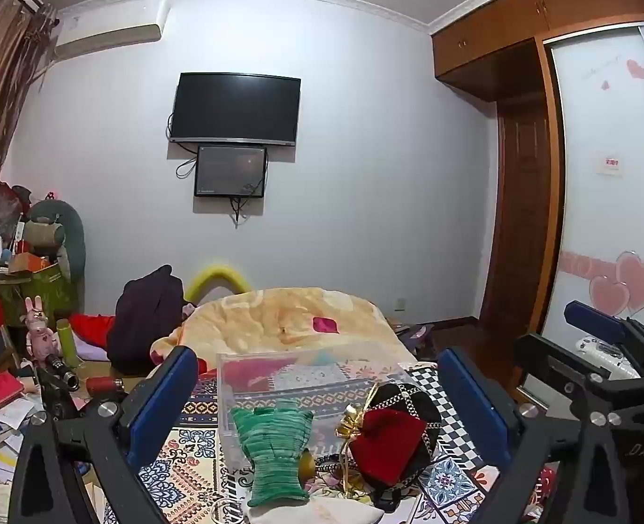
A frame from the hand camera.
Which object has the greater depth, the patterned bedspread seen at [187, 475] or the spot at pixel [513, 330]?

In this photo, of the patterned bedspread seen at [187, 475] and the spot at pixel [513, 330], the more distant one is the spot at pixel [513, 330].

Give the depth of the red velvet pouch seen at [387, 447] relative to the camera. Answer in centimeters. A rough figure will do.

The distance between the lens and the red velvet pouch seen at [387, 447] is 24 centimeters.

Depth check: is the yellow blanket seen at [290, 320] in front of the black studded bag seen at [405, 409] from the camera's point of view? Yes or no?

no

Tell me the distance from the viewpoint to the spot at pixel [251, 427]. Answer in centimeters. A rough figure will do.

The spot at pixel [251, 427] lies at roughly 24 centimeters from the camera.

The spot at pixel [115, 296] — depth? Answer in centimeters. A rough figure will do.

Relative to the camera, the spot at pixel [115, 296] sits at a depth of 146 centimeters.

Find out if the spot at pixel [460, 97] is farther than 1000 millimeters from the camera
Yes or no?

yes

